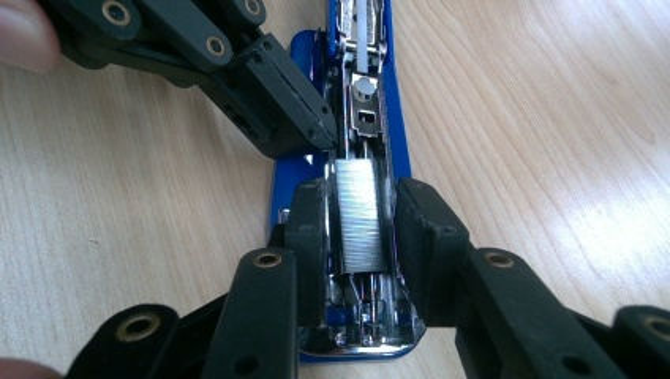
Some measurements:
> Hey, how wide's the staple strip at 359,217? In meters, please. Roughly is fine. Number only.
0.01
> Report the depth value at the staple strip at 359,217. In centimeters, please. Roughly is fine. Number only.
9
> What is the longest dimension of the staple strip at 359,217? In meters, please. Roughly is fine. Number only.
0.03
